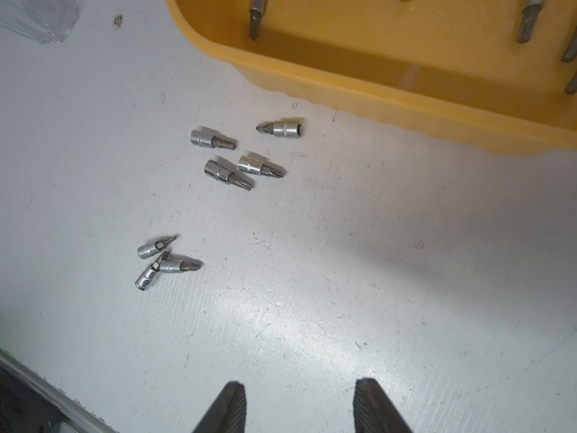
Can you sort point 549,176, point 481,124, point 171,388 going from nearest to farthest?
point 481,124 → point 549,176 → point 171,388

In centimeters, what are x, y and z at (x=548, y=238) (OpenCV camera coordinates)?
(15.0, 1.2, 16.5)

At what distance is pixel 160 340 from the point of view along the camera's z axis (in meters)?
0.21

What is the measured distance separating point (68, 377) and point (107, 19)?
0.966 feet

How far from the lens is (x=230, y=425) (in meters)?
0.07

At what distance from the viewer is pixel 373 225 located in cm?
18.2

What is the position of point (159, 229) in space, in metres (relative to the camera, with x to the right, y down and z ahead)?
(-0.105, 0.011, 0.211)

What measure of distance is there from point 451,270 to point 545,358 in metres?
0.07

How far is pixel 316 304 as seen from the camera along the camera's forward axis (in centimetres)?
18.8

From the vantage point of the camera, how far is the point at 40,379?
23.8 centimetres

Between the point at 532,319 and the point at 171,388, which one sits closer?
the point at 532,319

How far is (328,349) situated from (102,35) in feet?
0.94

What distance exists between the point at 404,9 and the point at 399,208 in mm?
114

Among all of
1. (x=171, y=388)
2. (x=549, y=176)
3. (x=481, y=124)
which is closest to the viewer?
(x=481, y=124)

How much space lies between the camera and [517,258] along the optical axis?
0.548 feet

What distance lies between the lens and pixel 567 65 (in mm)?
160

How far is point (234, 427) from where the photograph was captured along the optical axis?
2.89 inches

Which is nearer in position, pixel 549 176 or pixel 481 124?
pixel 481 124

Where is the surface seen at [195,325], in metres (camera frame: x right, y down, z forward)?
(-0.075, 0.081, 0.206)

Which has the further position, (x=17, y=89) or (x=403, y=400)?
(x=17, y=89)

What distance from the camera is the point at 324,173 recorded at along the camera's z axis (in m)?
0.19

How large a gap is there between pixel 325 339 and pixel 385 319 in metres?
0.04

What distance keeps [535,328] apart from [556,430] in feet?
0.19
